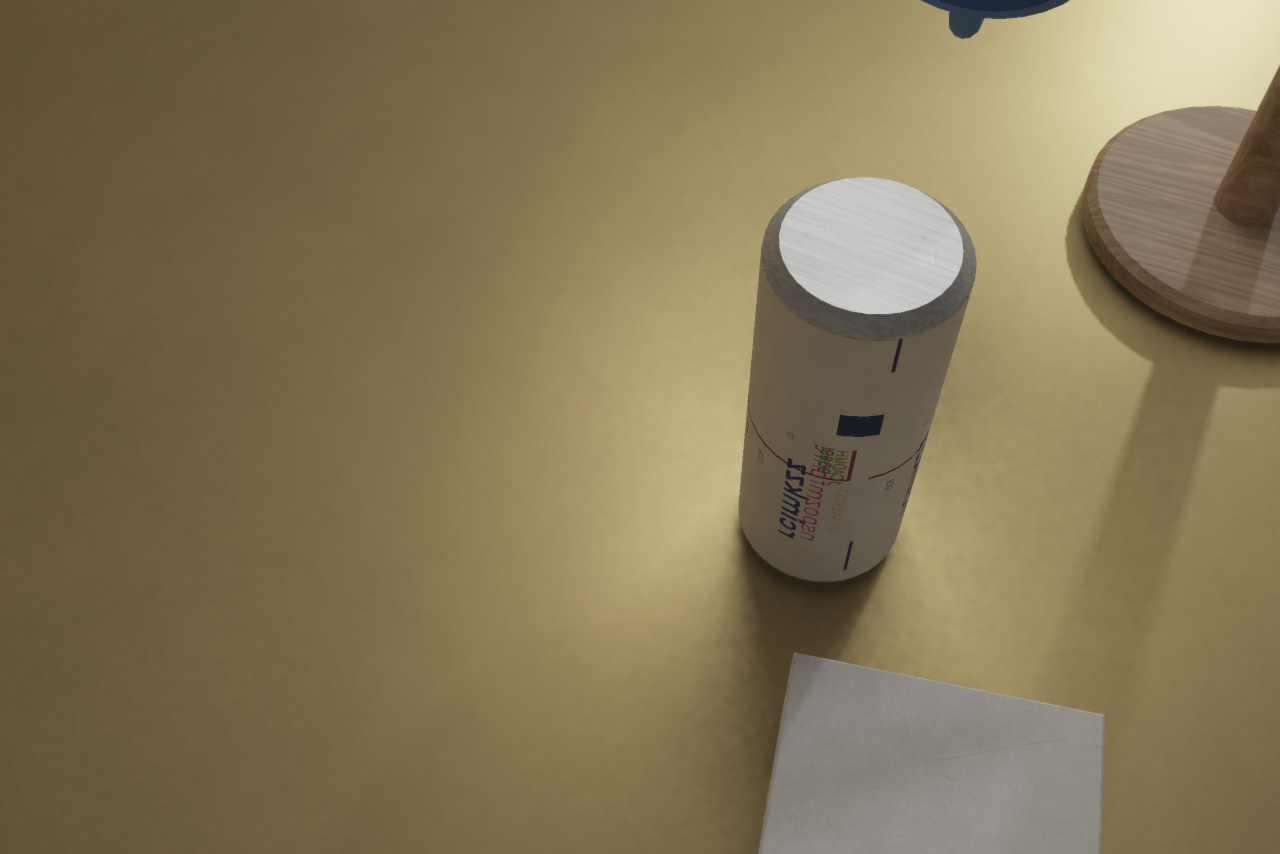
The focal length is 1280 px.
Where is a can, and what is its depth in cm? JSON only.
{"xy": [847, 370], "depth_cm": 31.5}
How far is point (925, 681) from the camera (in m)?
0.34
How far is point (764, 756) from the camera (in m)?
0.38
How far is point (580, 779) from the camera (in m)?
0.38
